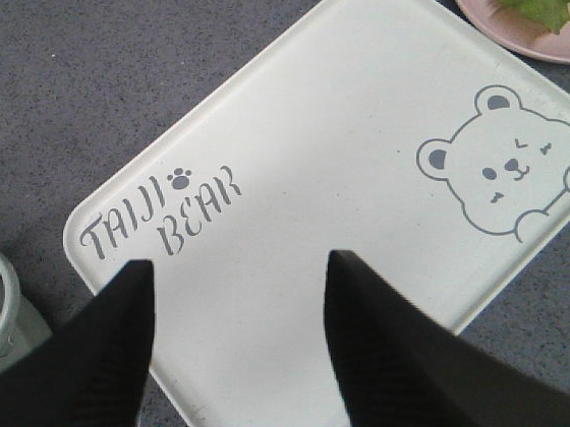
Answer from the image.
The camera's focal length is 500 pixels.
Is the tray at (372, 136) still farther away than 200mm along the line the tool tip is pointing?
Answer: yes
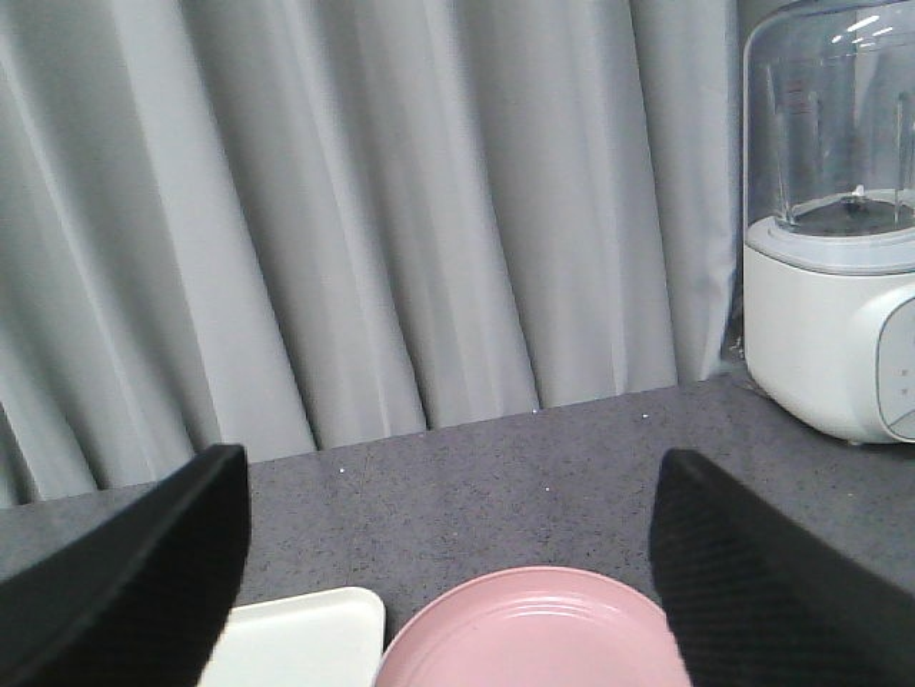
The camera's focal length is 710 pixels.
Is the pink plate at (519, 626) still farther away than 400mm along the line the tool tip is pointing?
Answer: no
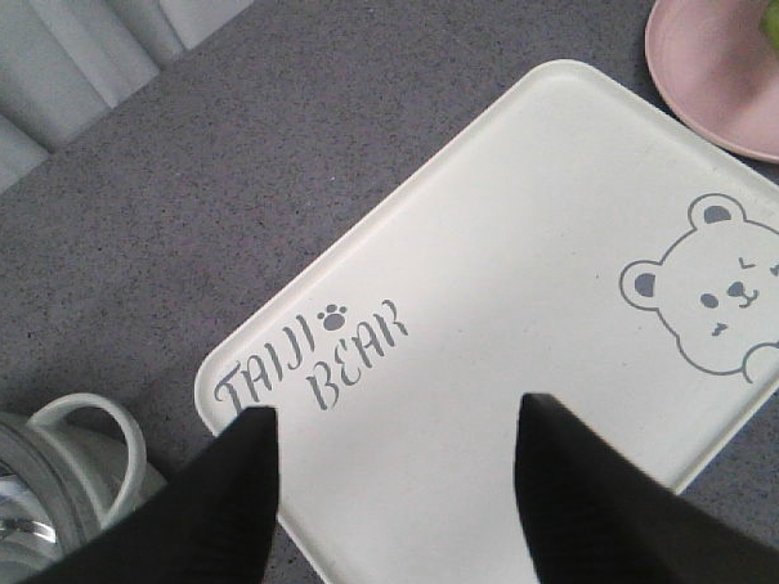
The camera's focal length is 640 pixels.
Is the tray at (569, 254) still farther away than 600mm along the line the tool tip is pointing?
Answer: no
